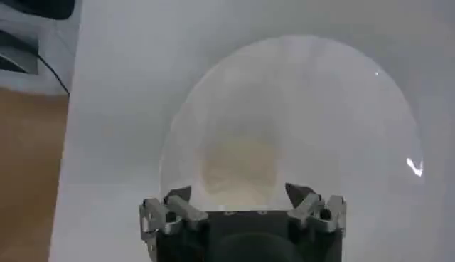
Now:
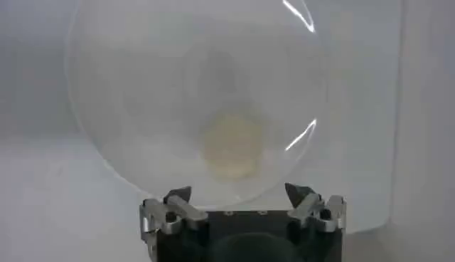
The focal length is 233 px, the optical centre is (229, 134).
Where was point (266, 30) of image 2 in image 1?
[362, 129]
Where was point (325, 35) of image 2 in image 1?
[426, 134]
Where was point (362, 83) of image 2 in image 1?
out of view
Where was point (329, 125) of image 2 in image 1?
[420, 235]
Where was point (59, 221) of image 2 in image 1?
out of view
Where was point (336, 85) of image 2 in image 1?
[432, 190]
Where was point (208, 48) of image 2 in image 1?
[299, 145]
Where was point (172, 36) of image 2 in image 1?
[264, 131]
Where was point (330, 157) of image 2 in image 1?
out of view
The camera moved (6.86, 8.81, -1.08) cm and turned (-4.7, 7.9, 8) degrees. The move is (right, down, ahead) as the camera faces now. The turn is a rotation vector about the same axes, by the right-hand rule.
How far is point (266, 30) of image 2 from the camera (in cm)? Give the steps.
Match in image 1: (362, 129)
Lens distortion: small
Without the rotation = (362, 129) rotated by (4.7, -7.9, -8) degrees = (320, 95)
Shift in y = 95 - 30 = 65 px
Pixels from centre = 95 - 134 = -39 px
Depth = (focal length · move down - pixels from centre · move ahead) / shift = (233 · 8.81 - (-39) · (-1.08)) / 65 = (2052.73 - 42.12) / 65 = 2010.61 / 65 = 30.9 cm
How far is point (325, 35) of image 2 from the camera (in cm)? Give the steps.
Match in image 1: (426, 134)
Lens distortion: small
Without the rotation = (426, 134) rotated by (4.7, -7.9, -8) degrees = (375, 93)
Shift in y = 93 - 35 = 58 px
Pixels from centre = 93 - 134 = -41 px
Depth = (focal length · move down - pixels from centre · move ahead) / shift = (233 · 8.81 - (-41) · (-1.08)) / 58 = (2052.73 - 44.28) / 58 = 2008.45 / 58 = 34.6 cm
